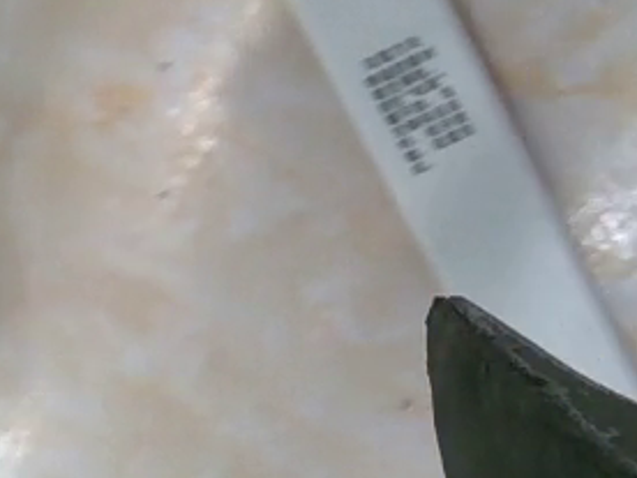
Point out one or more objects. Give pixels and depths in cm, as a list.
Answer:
- barcoded white strip (453, 139): 21.5 cm

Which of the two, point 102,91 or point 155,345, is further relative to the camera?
point 155,345

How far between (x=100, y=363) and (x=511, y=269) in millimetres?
102

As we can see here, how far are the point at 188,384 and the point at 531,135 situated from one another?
3.99 inches

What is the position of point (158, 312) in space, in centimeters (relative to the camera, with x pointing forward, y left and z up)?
(24.1, 3.9, -1.8)

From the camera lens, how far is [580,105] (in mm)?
208

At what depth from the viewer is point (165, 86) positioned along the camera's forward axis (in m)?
0.22

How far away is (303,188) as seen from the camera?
0.22 metres

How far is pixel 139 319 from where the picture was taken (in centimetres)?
24.2

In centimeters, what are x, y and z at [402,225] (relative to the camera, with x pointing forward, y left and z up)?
(22.3, -1.8, 0.3)

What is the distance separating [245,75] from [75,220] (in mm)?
56

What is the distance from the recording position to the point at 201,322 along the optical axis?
24.0 cm

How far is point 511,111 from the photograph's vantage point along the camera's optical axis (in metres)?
0.21

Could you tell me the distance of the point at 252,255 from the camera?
0.23 m

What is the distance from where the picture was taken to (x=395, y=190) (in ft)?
0.72

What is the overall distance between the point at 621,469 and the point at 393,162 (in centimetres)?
13.5
